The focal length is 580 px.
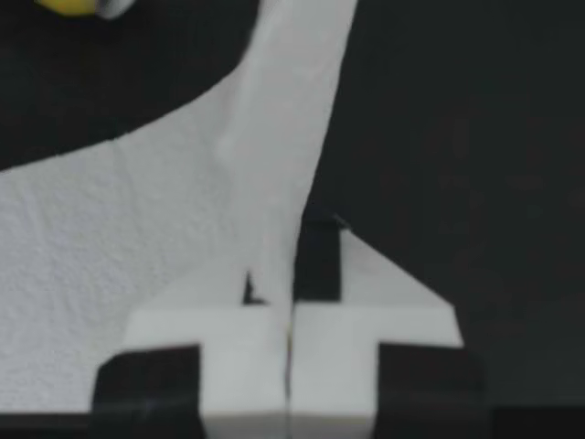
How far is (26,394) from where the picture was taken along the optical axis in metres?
0.216

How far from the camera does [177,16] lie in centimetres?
25.9

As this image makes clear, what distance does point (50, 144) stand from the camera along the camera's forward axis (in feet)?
0.778

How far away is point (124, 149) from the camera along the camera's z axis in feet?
0.790

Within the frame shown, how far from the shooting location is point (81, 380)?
0.722 ft

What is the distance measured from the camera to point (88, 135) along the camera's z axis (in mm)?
240

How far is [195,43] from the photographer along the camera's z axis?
0.256 m
